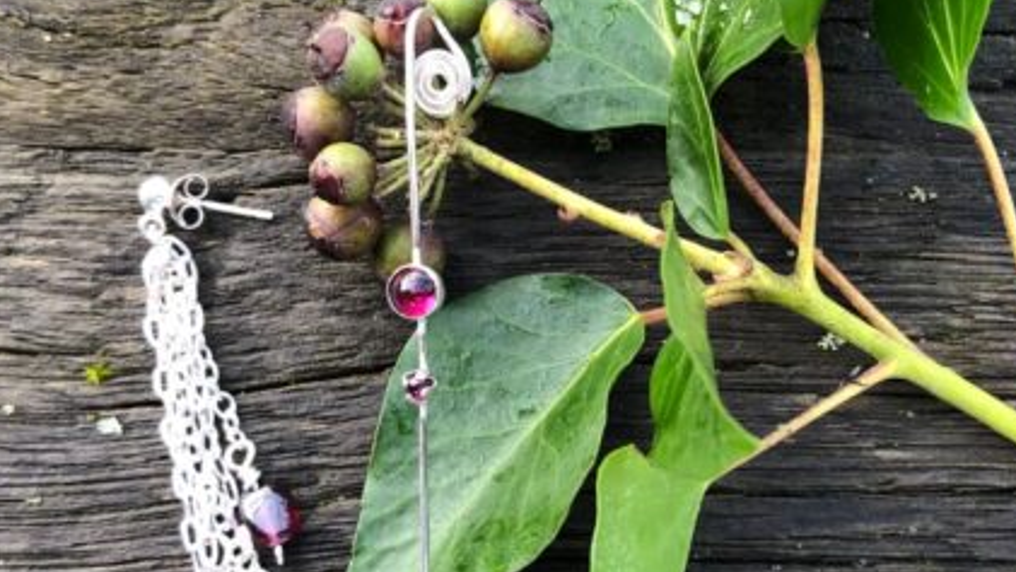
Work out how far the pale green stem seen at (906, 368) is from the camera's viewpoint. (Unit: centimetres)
The depth is 25.1 centimetres.

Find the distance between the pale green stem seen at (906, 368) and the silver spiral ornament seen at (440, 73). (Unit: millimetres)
roughly 64 millimetres

